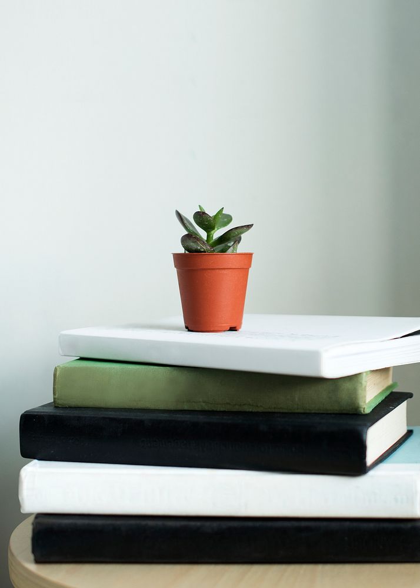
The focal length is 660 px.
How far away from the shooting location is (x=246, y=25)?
1063mm

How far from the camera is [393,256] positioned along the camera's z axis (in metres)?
1.03

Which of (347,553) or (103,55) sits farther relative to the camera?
(103,55)

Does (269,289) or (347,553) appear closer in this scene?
(347,553)

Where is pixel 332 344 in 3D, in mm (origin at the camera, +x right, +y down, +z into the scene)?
(102, 42, 549)

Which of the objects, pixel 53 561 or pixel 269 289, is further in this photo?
pixel 269 289

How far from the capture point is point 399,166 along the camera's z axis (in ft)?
3.36

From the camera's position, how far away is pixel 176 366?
63 cm

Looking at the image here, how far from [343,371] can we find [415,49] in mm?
665

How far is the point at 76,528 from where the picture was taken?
59 cm

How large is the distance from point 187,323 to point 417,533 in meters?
0.30

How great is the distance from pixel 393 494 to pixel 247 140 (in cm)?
67

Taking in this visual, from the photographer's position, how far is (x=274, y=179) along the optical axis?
1.07 meters

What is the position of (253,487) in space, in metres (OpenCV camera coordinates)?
(0.04, 0.17, 0.57)

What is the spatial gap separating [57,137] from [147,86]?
17cm

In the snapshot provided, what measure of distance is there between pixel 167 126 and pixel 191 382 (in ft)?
1.86

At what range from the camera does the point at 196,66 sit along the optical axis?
1.06 meters

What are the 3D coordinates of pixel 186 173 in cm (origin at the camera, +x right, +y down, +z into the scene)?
(-4, -20, 107)

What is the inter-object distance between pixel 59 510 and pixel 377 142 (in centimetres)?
74

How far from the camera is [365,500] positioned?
0.56 m

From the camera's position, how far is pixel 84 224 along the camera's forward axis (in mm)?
1021
